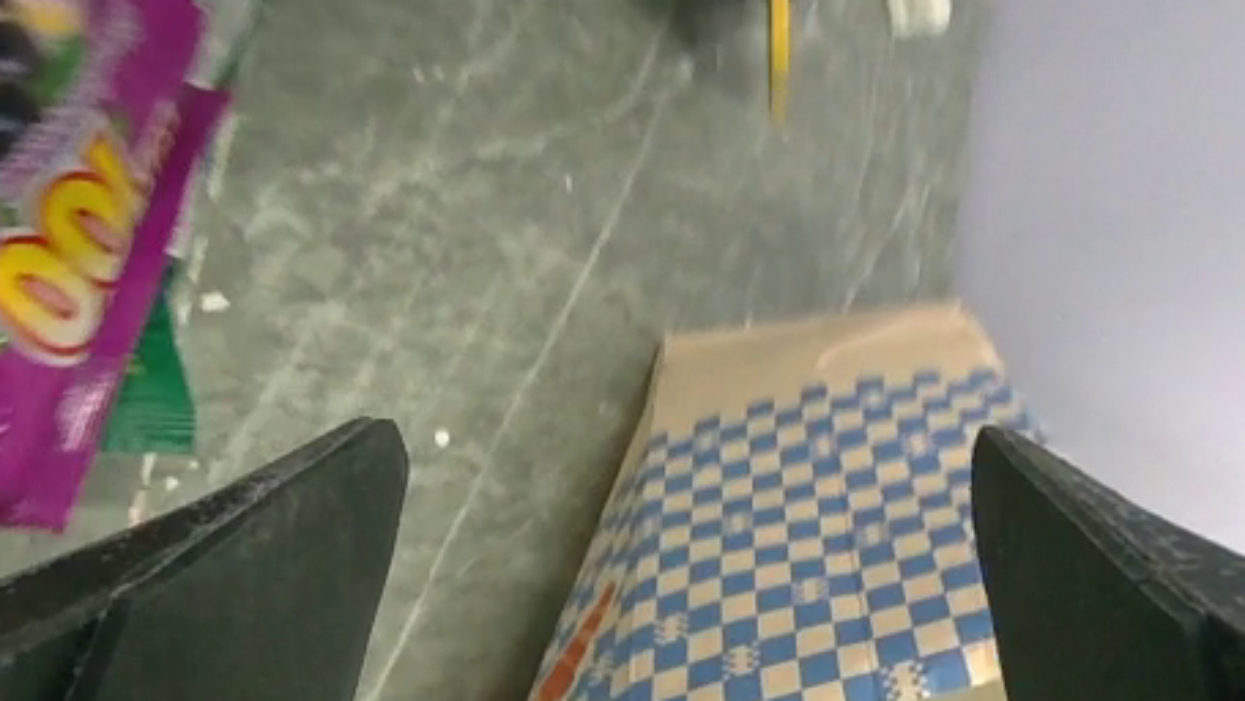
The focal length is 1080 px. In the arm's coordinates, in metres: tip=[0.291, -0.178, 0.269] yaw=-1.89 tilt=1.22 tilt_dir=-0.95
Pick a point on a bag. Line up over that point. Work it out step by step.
Bag: pixel (811, 557)
Going straight down, the gripper lands at: (104, 396)
Offset right in the picture ≈ 0.186 m
Offset up in the picture ≈ -0.064 m
Picture right, in the arm's axes = (cos(yaw), sin(yaw)) = (cos(-1.89), sin(-1.89)) = (-0.314, -0.949)
Picture up, in the arm's axes = (-sin(yaw), cos(yaw)) = (0.949, -0.314)
Move = offset right · picture right + offset up · picture up = 0.186 · (-0.314, -0.949) + (-0.064) · (0.949, -0.314) = (-0.119, -0.156) m
Goal = tip + move = (0.291, -0.178) + (-0.119, -0.156) = (0.172, -0.334) m
Length of the move = √((-0.119)² + (-0.156)²) = 0.196 m
Lined up to begin with (within 0.02 m)? 0.196 ≥ 0.02, so no
